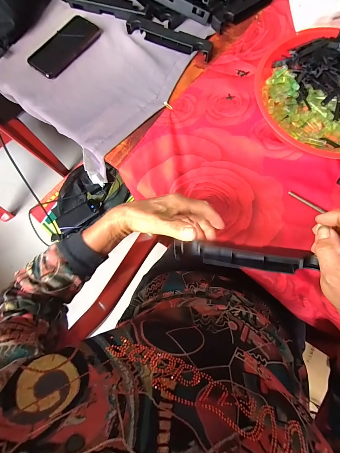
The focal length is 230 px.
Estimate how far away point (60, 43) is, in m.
0.50
